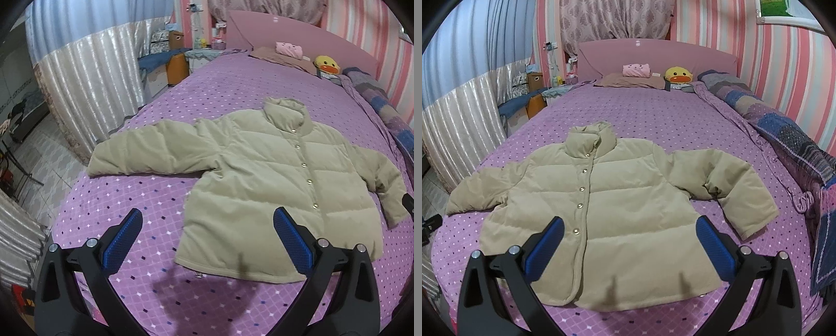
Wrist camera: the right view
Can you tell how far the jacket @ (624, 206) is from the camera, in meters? The jacket @ (624, 206) sits about 0.350 meters away.
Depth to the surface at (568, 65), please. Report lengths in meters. That's 1.582 meters.
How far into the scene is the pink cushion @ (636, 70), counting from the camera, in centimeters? The camera is 140.7 centimeters from the pink cushion @ (636, 70).
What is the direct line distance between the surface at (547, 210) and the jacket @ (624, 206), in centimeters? That's roughly 18.3 centimeters.
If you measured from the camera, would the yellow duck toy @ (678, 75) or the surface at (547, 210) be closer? the surface at (547, 210)
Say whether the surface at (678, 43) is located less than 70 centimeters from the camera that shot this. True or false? false
